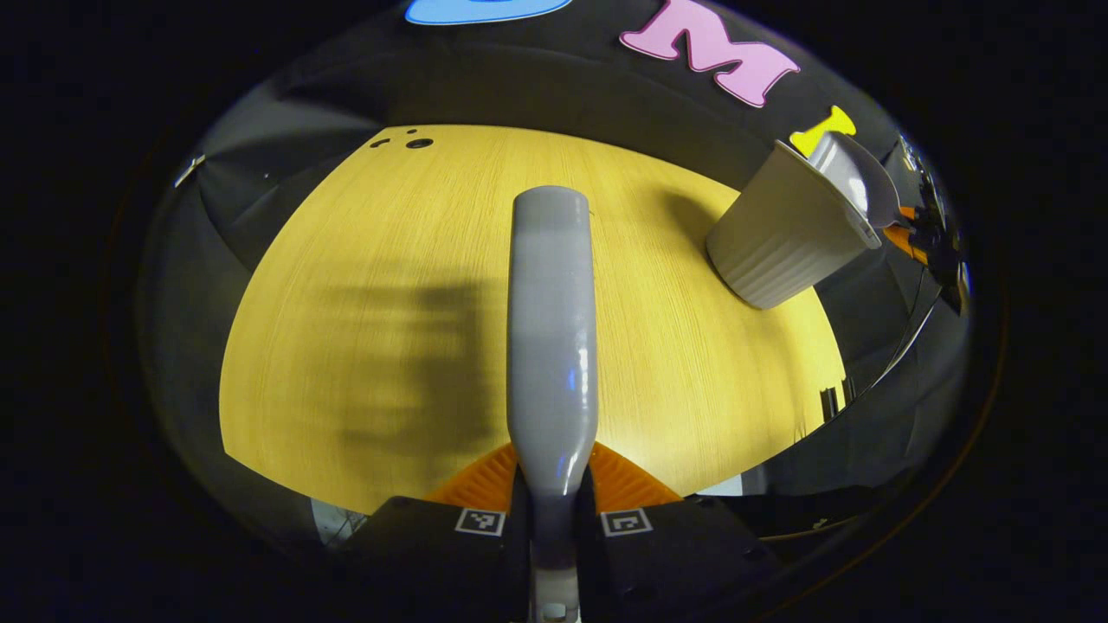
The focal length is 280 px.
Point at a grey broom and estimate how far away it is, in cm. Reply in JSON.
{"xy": [551, 330], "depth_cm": 10.8}
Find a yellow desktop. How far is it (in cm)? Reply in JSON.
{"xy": [363, 286], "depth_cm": 24.2}
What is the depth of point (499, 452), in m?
0.118
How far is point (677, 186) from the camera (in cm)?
50.6
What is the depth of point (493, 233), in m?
0.320
